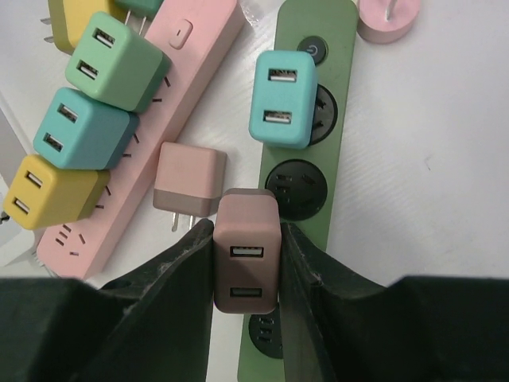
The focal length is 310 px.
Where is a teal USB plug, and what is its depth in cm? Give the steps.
Location: (83, 133)
Edge pixels: (43, 118), (123, 152)
Apparent span = √((123 − 43)² + (152 − 118)²) = 87 px
Physical span ≈ 4.8 cm
Distance = focal length × physical span / apparent span = 310 × 4.8 / 87 = 17.1 cm
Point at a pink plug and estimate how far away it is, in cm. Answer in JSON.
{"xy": [248, 227], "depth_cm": 11.4}
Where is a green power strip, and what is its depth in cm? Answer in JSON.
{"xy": [316, 27], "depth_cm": 17.5}
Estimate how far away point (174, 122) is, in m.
0.20
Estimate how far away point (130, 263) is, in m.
0.24
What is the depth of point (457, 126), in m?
0.19
